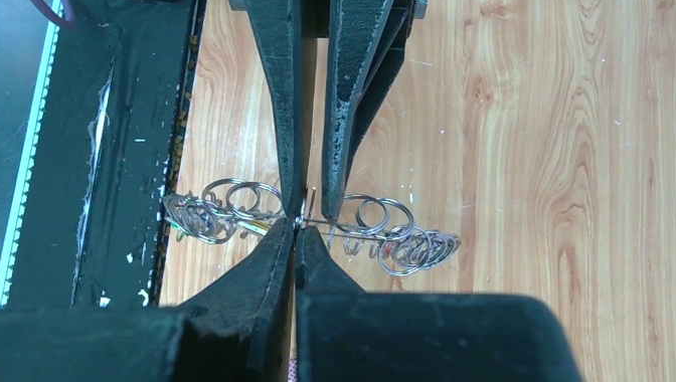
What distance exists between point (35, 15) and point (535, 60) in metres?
0.482

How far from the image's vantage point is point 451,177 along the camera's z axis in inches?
16.01

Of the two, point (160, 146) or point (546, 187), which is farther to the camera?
point (546, 187)

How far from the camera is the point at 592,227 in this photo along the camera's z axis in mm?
415

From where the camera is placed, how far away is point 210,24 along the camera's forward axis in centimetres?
40.2

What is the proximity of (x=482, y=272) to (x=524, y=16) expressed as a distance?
259mm

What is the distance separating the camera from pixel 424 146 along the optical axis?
0.408 m

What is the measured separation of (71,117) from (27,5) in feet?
0.394

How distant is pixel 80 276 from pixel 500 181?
384mm

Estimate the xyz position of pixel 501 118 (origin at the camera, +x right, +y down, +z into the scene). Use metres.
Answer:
(0.156, -0.070, 0.420)

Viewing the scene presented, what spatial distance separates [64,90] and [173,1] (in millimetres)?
131

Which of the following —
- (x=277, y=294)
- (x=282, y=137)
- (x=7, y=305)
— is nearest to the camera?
(x=277, y=294)

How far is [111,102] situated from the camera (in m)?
0.379

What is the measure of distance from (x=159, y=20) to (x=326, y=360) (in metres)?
0.436

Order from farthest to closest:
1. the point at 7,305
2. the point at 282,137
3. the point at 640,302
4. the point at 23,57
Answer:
the point at 640,302 > the point at 23,57 > the point at 7,305 > the point at 282,137

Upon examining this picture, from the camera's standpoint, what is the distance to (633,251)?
416mm

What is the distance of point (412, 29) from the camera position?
16.62 inches

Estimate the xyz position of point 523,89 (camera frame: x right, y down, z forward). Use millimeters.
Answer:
(180, -99, 426)

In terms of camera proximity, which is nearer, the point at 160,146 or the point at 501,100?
the point at 160,146

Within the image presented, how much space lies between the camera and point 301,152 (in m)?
0.135

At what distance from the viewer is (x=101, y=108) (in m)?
0.377

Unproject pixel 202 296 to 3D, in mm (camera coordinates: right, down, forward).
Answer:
(-27, 21, 85)
